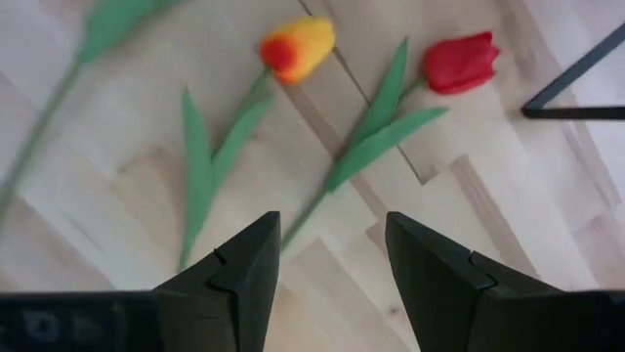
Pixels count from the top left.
How much space is there between your fingertips and the long leaf at (107, 18) in cm? Number only.
18.7
Tell me how far the end effector's fingertips are from the orange tulip at (296, 47). (in cm) Number only.
13.2
gripper axis vs the green leaf at (363, 153): inside 2 centimeters? Write 1 for yes and 0 for no.
0
Please estimate how far the green leaf at (363, 153) lies ahead of the gripper tips along its pointing axis. (in cm) Number only.
13.5
